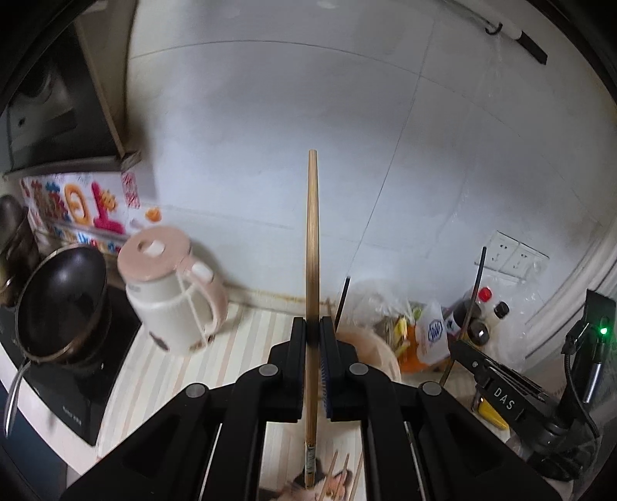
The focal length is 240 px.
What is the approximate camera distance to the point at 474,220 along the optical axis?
352mm

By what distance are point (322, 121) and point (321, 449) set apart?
538 mm

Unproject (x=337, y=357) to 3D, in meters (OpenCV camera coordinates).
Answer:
(0.010, 0.035, 0.083)

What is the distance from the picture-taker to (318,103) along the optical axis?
26.0 cm

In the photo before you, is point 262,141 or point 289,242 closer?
point 262,141

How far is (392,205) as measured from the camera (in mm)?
356

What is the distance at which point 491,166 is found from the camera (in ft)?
0.91

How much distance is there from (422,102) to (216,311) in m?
0.43

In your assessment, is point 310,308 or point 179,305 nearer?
point 310,308

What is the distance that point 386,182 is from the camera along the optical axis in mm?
331

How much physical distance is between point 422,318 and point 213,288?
38.8cm

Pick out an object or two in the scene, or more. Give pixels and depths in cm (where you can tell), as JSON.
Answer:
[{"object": "light wooden chopstick", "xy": [312, 239], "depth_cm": 13.0}, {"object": "black wok", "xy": [62, 304]}, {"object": "pink kettle", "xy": [173, 292], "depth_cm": 31.1}]

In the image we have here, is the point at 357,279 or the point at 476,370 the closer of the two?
the point at 476,370

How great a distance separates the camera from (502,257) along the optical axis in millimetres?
391

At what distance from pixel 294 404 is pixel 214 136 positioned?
35.5 cm

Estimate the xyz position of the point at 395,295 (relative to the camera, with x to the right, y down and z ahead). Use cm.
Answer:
(16.1, 6.2, 42.5)

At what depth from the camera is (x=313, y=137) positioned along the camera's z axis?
0.29 meters

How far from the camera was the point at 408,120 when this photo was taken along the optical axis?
0.26 meters
